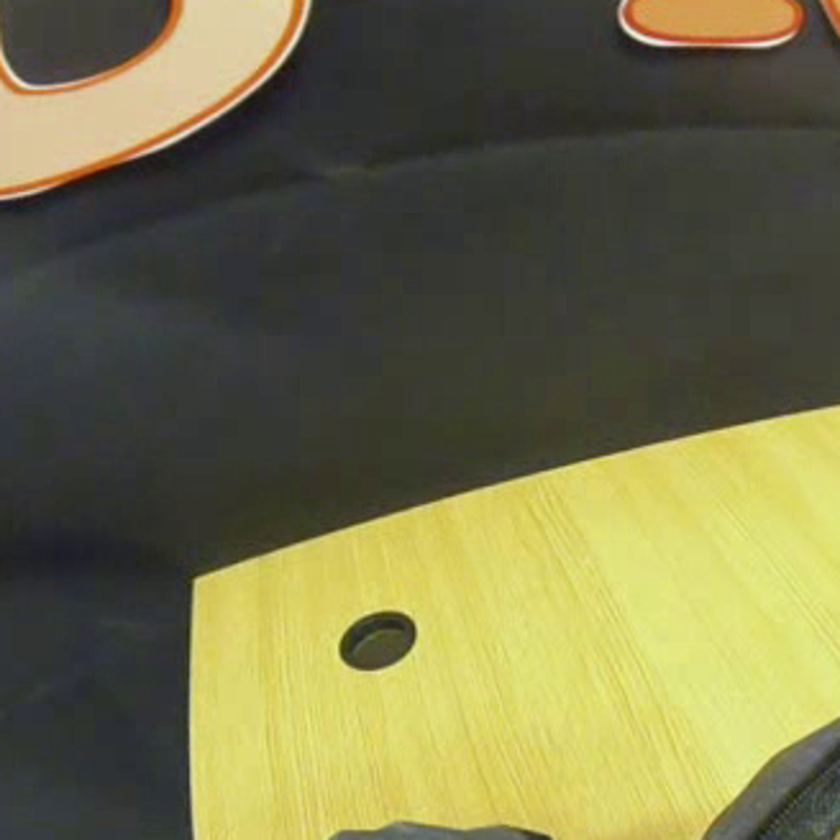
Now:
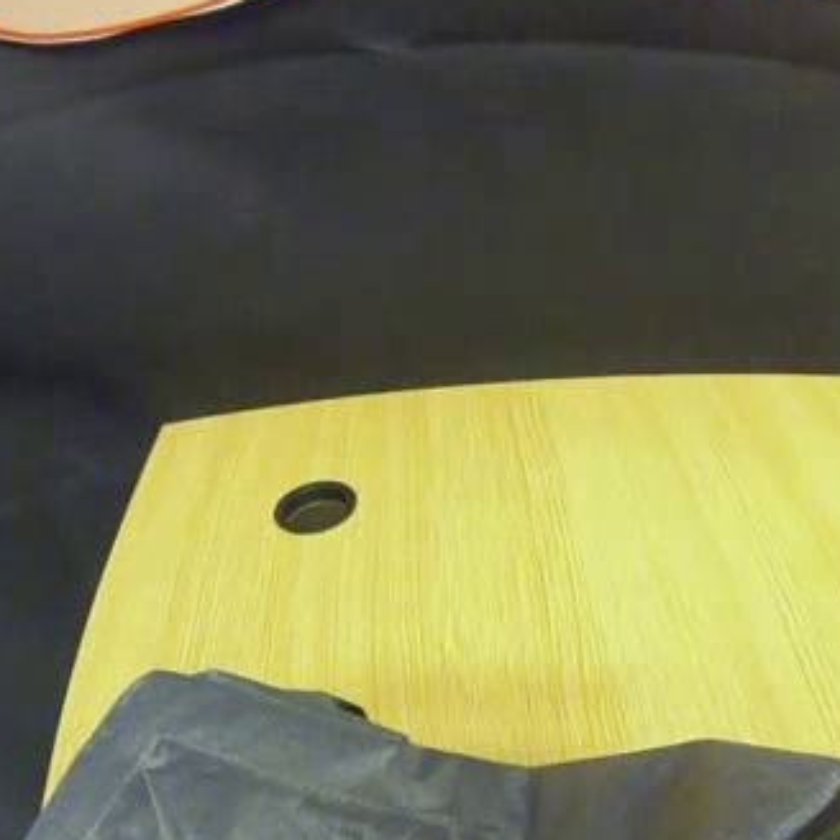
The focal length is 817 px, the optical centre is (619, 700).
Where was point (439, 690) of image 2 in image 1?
[553, 795]
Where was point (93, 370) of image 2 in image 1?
[111, 536]
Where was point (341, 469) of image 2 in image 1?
[390, 597]
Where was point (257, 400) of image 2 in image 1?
[283, 539]
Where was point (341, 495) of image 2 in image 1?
[399, 623]
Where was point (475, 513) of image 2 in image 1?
[531, 616]
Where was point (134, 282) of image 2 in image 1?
[135, 446]
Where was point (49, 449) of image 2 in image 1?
[86, 617]
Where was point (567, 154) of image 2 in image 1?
[531, 256]
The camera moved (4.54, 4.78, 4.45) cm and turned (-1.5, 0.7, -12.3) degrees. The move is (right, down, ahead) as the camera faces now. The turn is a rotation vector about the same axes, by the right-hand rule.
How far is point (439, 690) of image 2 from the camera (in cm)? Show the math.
Same point in image 1: (553, 795)
Lens distortion: too large to triangulate
Depth ≈ 45.2 cm
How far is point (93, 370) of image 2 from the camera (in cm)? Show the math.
Same point in image 1: (111, 536)
Lens distortion: too large to triangulate
Depth ≈ 50.1 cm
